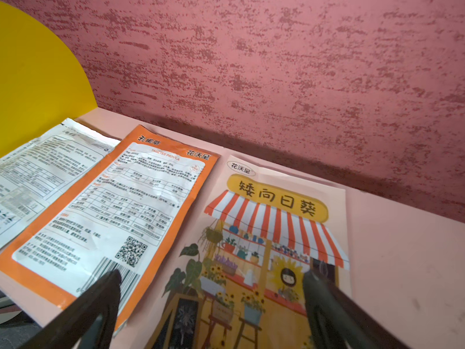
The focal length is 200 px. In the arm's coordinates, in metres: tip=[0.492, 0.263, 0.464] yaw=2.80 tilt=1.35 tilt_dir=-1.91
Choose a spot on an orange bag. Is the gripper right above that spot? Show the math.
Orange bag: pixel (126, 211)
Going straight down, the gripper lands at: (209, 309)
Offset right in the image ≈ -0.069 m
Offset up in the image ≈ 0.063 m
Image right, in the arm's axes = (cos(yaw), sin(yaw)) = (cos(2.80), sin(2.80)) = (-0.942, 0.335)
Image up, in the arm's axes = (-sin(yaw), cos(yaw)) = (-0.335, -0.942)
Move = offset right × image right + offset up × image up = -0.069 × (-0.942, 0.335) + 0.063 × (-0.335, -0.942) = (0.044, -0.082) m
Target = tip + move = (0.492, 0.263) + (0.044, -0.082) = (0.536, 0.181) m
Distance to move = √(0.044² + (-0.082)²) = 0.093 m
Lined up (within 0.02 m)? 0.093 ≥ 0.02, so no
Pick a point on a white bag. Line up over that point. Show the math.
White bag: pixel (8, 193)
Going straight down, the gripper lands at: (209, 309)
Offset right in the image ≈ -0.177 m
Offset up in the image ≈ 0.076 m
Image right, in the arm's axes = (cos(yaw), sin(yaw)) = (cos(2.80), sin(2.80)) = (-0.942, 0.335)
Image up, in the arm's axes = (-sin(yaw), cos(yaw)) = (-0.335, -0.942)
Move = offset right × image right + offset up × image up = -0.177 × (-0.942, 0.335) + 0.076 × (-0.335, -0.942) = (0.141, -0.131) m
Target = tip + move = (0.492, 0.263) + (0.141, -0.131) = (0.633, 0.132) m
Distance to move = √(0.141² + (-0.131)²) = 0.192 m
Lined up before moving (within 0.02 m)? 0.192 ≥ 0.02, so no
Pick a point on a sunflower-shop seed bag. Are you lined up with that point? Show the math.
Sunflower-shop seed bag: pixel (271, 229)
Going straight down, the gripper lands at: (209, 309)
Offset right in the image ≈ 0.049 m
Offset up in the image ≈ 0.051 m
Image right, in the arm's axes = (cos(yaw), sin(yaw)) = (cos(2.80), sin(2.80)) = (-0.942, 0.335)
Image up, in the arm's axes = (-sin(yaw), cos(yaw)) = (-0.335, -0.942)
Move = offset right × image right + offset up × image up = 0.049 × (-0.942, 0.335) + 0.051 × (-0.335, -0.942) = (-0.063, -0.032) m
Target = tip + move = (0.492, 0.263) + (-0.063, -0.032) = (0.429, 0.231) m
Distance to move = √((-0.063)² + (-0.032)²) = 0.071 m
Lined up (within 0.02 m)? 0.071 ≥ 0.02, so no
